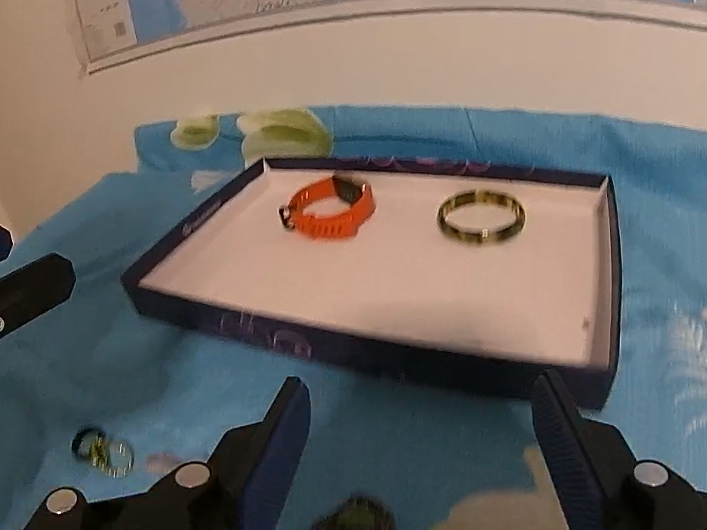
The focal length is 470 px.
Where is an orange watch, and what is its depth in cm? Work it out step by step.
Position in the image: (354, 193)
Opposite edges: (281, 207), (375, 207)
Size in pixels = 375 - 281 = 94 px
Actual size ≈ 7.1 cm
Distance = focal length · actual size / size in pixels = 470 · 7.1 / 94 = 35.5 cm
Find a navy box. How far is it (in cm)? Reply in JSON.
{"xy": [401, 300], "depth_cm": 27.1}
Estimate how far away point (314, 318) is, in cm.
26.6
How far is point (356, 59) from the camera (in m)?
0.42
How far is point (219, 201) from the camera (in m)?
0.35
